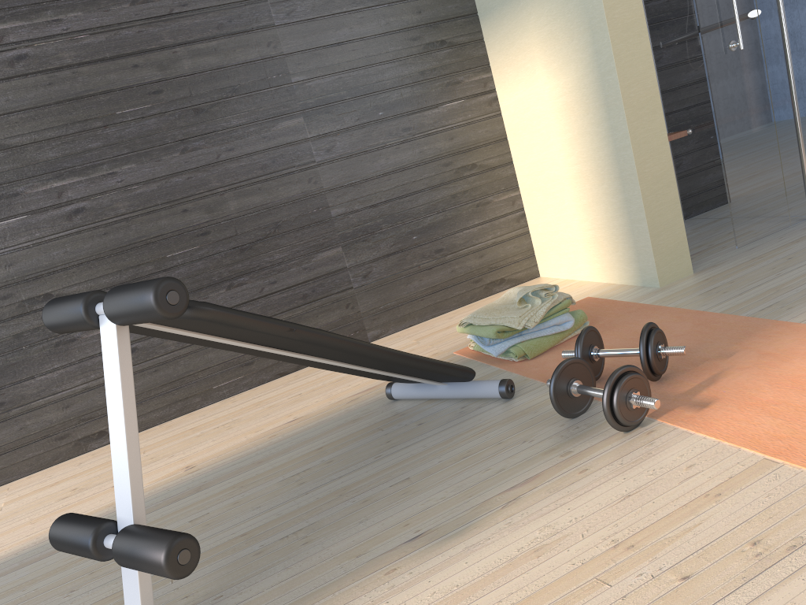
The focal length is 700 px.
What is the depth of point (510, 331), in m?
2.73
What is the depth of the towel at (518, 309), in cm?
274.5
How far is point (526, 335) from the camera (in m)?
2.72
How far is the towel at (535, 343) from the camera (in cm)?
275.6
